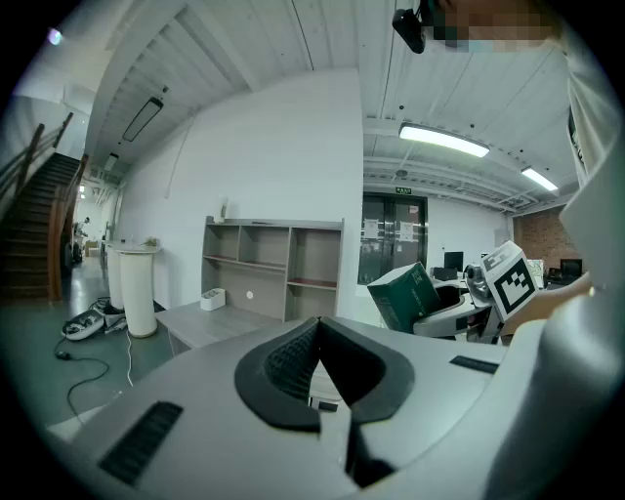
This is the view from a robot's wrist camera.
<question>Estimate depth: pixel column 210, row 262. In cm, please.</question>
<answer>91.5 cm</answer>
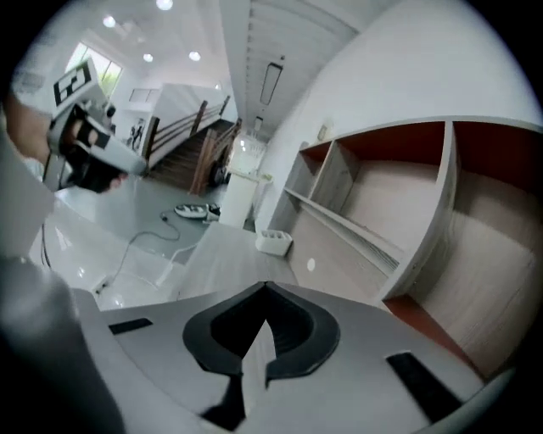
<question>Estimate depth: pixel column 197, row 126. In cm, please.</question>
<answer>332.6 cm</answer>
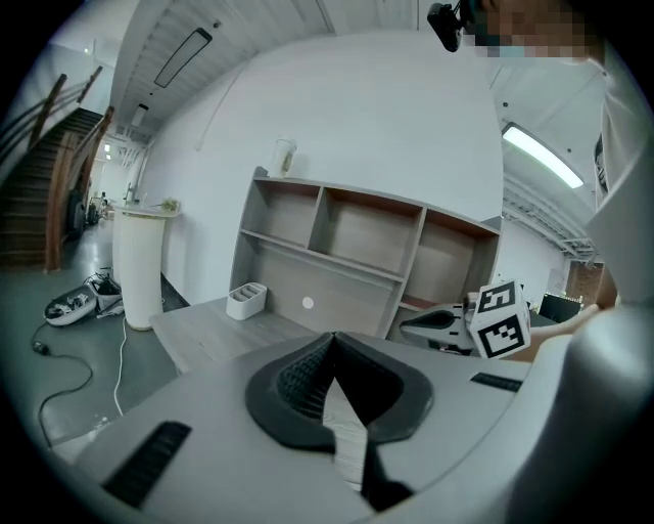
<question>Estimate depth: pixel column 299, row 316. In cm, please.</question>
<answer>65.1 cm</answer>
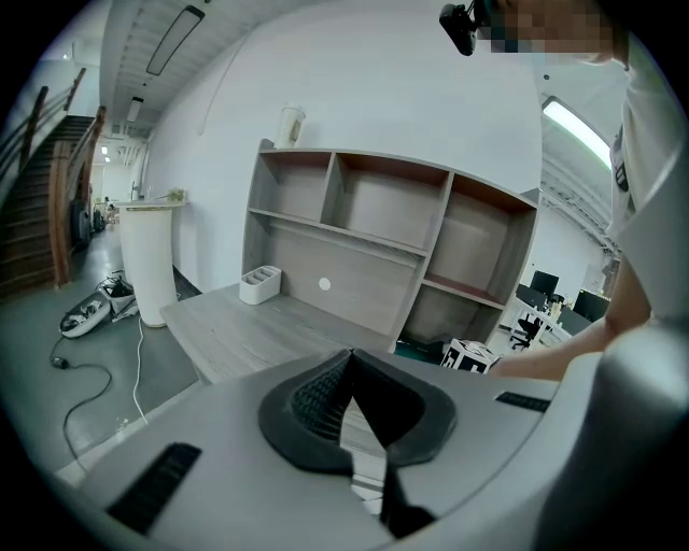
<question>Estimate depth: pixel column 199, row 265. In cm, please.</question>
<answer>96.4 cm</answer>
